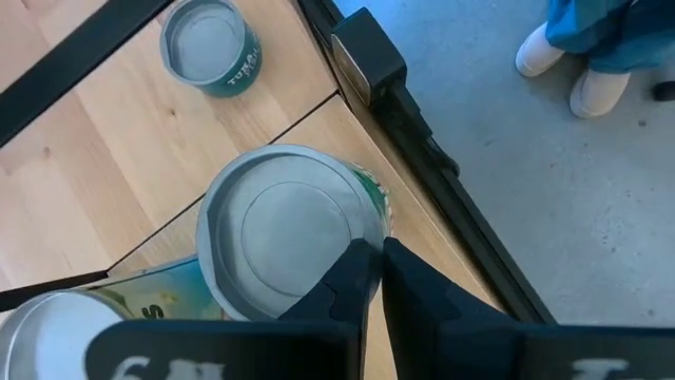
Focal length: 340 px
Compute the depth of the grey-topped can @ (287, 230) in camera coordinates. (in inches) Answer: The camera is 4.6 inches from the grey-topped can @ (287, 230).
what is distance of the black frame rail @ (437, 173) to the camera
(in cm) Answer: I'd estimate 24.2 centimetres.
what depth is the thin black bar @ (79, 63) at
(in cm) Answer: Estimated at 8.2 centimetres.
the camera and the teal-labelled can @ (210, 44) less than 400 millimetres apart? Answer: yes
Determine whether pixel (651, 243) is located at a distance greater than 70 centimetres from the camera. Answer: yes
